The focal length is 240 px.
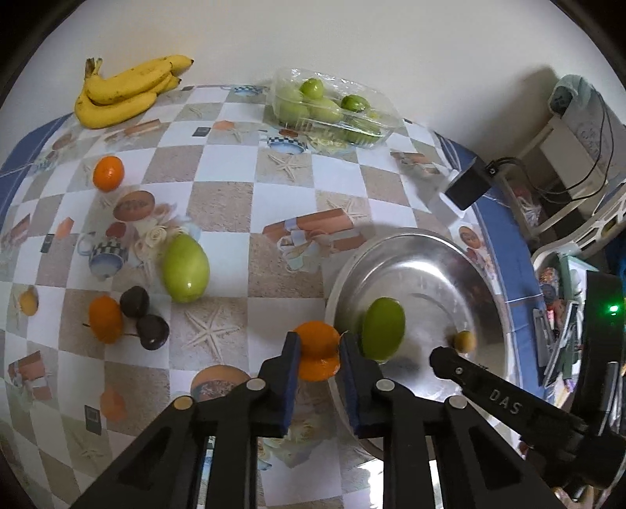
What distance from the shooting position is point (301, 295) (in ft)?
0.679

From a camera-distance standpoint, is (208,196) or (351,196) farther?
(351,196)

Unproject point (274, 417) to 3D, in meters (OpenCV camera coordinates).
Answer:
(-0.013, 0.043, 0.063)

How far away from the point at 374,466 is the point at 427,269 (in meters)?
0.214

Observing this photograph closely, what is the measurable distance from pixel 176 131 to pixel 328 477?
1.381 feet

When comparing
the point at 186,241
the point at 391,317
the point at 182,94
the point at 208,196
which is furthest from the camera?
the point at 182,94

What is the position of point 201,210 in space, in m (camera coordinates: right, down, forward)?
(-0.113, -0.064, 0.209)

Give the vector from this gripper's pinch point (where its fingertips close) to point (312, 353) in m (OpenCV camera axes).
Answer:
(-0.002, 0.005, -0.011)

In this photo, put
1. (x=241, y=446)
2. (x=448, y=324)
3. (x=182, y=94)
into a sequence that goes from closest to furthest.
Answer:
(x=241, y=446), (x=448, y=324), (x=182, y=94)

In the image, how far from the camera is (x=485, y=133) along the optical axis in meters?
0.417

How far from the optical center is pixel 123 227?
178mm

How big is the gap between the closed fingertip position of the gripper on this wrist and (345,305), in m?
0.080

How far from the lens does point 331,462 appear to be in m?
0.157

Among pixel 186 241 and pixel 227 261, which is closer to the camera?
pixel 186 241

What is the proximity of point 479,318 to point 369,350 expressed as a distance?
171mm

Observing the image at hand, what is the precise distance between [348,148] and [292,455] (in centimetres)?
36.1

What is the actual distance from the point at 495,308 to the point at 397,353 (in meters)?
0.146

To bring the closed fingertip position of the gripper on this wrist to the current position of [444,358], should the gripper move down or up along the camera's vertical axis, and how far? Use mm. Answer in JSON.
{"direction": "down", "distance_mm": 31}

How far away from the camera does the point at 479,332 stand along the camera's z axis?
9.49 inches

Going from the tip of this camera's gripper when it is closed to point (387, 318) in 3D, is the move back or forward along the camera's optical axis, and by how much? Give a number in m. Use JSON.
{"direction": "forward", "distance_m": 0.057}

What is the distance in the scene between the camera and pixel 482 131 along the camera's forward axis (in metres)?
0.413

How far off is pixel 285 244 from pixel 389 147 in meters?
0.258

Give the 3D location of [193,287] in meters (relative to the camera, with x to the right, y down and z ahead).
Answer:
(-0.089, 0.008, 0.156)

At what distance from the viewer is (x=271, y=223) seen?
224 millimetres

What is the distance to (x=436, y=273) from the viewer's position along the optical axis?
256mm

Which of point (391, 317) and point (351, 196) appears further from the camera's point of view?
point (351, 196)

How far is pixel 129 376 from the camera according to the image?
138 millimetres
